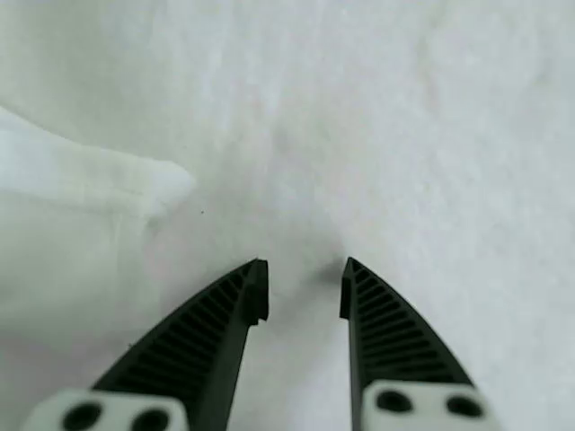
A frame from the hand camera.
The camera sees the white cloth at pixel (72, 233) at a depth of 14 cm.
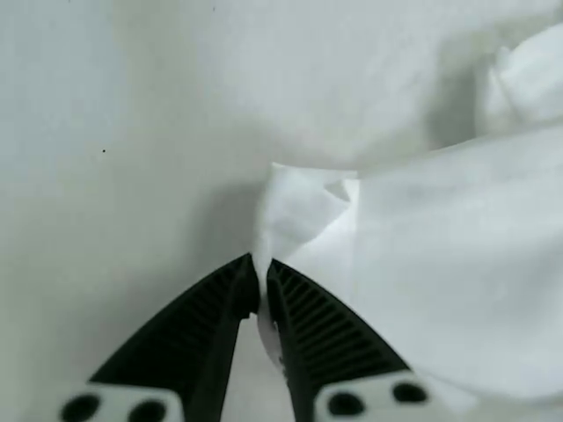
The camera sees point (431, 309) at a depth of 14 cm.
